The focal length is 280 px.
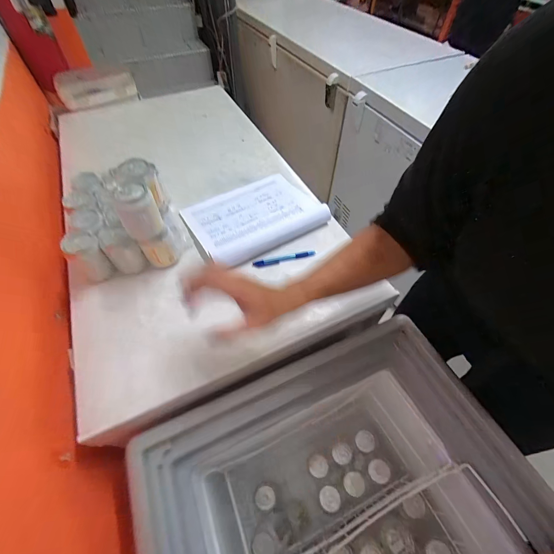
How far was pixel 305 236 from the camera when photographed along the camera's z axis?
0.64m

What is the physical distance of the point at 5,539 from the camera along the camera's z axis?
0.39m

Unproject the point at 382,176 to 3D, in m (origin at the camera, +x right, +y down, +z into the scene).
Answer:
(0.525, -0.503, 1.395)

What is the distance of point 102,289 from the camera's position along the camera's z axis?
0.55 metres

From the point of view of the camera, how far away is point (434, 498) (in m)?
0.57

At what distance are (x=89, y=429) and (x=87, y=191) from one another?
47.1 centimetres

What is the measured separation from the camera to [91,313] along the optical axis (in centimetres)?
53.5

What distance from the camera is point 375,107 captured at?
113.4cm

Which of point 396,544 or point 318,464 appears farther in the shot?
point 318,464

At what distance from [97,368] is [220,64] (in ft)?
8.83

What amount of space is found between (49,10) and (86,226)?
1164mm

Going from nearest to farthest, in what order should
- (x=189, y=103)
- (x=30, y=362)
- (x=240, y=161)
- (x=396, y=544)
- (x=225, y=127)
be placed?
1. (x=30, y=362)
2. (x=396, y=544)
3. (x=240, y=161)
4. (x=225, y=127)
5. (x=189, y=103)

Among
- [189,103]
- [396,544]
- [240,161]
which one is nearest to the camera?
[396,544]

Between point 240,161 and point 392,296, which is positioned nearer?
point 392,296

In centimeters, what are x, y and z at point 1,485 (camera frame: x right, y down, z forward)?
(-40.1, 30.4, 40.6)

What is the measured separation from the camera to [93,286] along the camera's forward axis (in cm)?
55.1

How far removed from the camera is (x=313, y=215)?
65.4cm

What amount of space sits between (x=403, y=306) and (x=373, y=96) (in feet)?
3.00

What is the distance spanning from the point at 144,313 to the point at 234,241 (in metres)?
0.23

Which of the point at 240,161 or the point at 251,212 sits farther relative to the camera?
the point at 240,161

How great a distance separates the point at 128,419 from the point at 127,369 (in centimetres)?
8.6

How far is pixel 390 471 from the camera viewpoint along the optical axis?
2.147 feet

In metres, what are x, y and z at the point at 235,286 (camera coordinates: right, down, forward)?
(-0.055, 0.013, 0.377)
